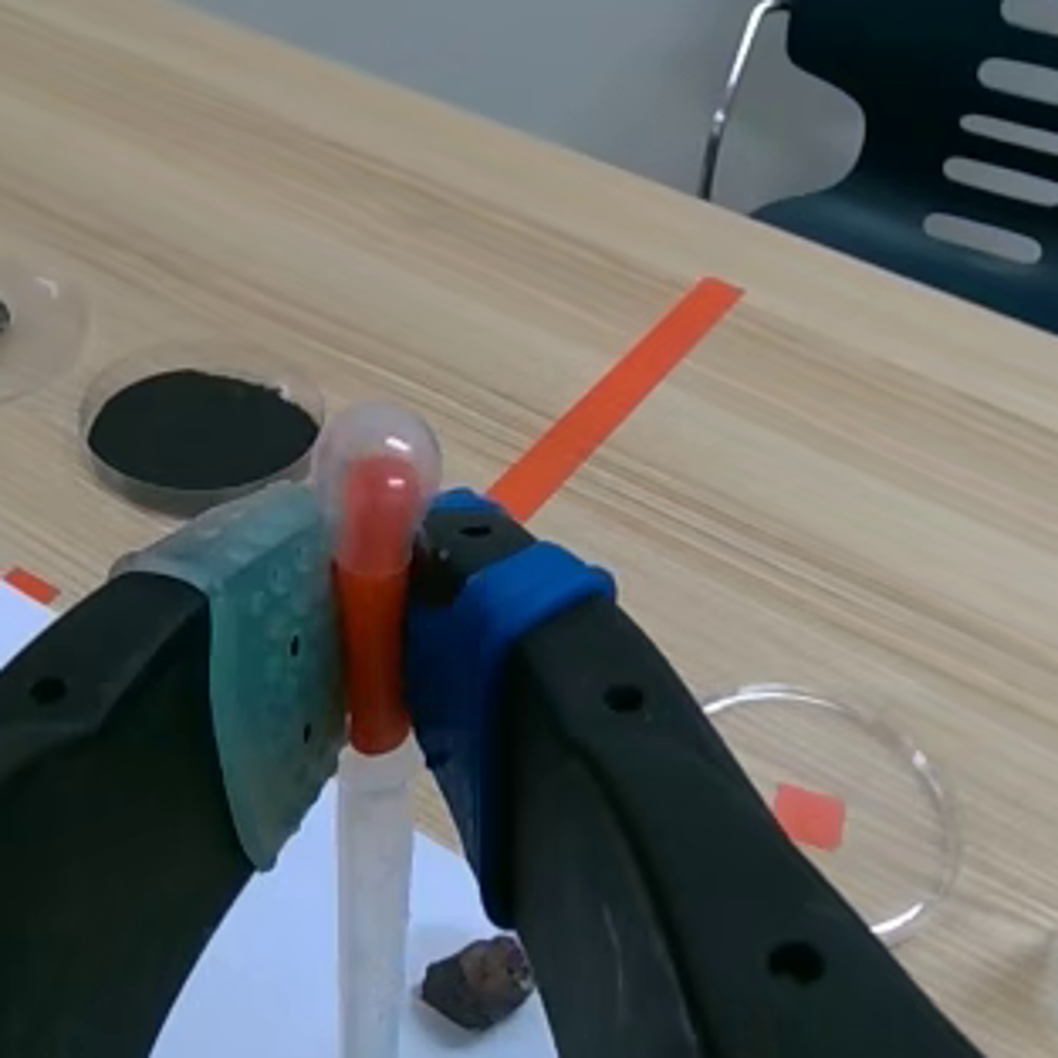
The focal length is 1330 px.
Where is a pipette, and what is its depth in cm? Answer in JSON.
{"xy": [380, 461], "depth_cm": 10.3}
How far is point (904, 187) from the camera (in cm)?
123.1
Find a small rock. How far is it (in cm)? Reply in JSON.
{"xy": [485, 978], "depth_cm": 32.5}
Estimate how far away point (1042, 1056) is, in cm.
34.6
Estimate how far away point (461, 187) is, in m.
0.644
